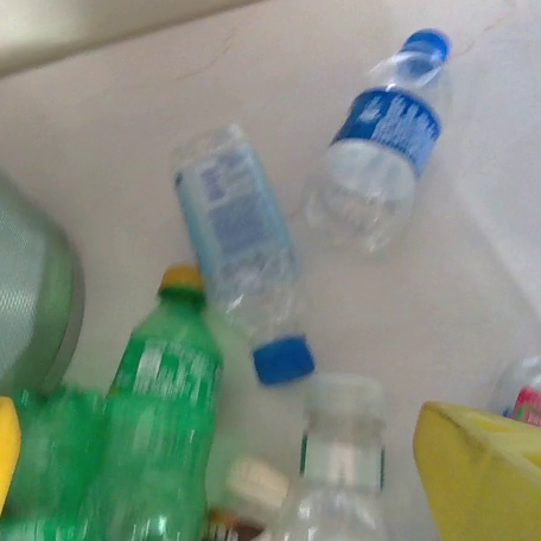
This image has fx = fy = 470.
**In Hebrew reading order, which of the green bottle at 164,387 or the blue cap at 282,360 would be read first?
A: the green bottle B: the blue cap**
B

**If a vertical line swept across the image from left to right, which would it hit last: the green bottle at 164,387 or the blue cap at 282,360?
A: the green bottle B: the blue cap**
B

